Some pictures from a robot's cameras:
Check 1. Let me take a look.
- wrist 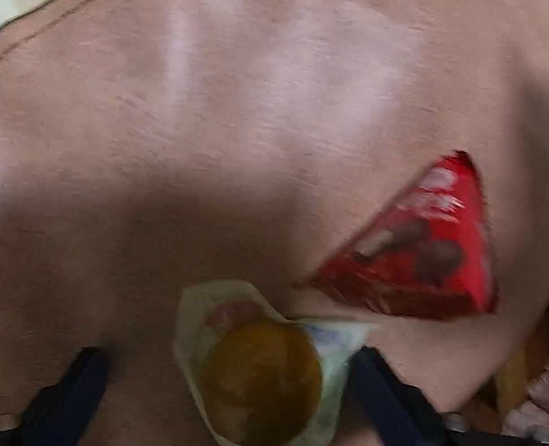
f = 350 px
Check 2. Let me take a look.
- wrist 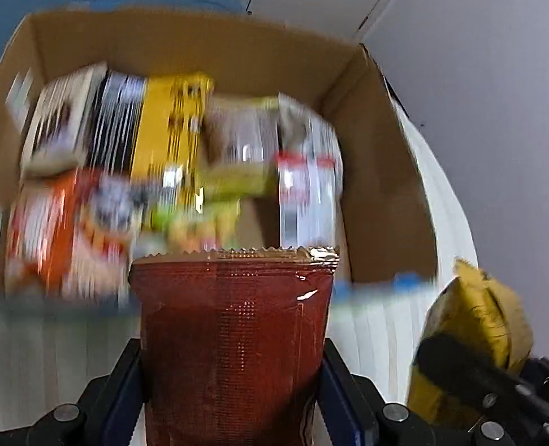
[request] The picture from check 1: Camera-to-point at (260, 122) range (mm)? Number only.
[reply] 121
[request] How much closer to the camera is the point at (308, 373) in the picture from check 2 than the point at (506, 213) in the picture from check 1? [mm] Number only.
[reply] 66
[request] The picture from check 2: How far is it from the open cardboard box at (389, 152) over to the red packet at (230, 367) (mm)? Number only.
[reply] 277
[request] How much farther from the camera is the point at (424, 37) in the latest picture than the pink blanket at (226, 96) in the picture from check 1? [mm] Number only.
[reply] 1381
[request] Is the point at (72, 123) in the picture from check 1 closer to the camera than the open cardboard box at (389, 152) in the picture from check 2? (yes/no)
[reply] Yes
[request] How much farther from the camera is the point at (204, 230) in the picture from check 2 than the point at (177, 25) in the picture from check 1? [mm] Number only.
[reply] 175
